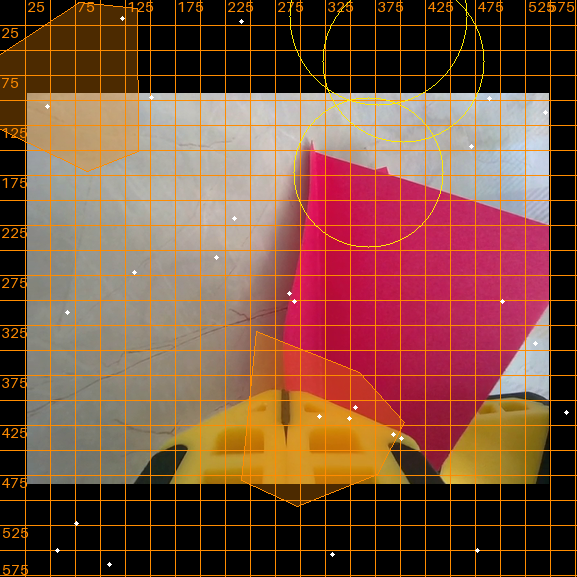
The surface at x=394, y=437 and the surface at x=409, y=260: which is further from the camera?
surface at x=409, y=260
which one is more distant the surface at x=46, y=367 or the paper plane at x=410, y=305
paper plane at x=410, y=305
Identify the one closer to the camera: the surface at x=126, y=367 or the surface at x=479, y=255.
surface at x=126, y=367
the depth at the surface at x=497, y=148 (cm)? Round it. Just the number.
25
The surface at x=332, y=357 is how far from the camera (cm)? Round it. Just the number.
12
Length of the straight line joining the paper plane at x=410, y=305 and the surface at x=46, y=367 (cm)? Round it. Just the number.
11
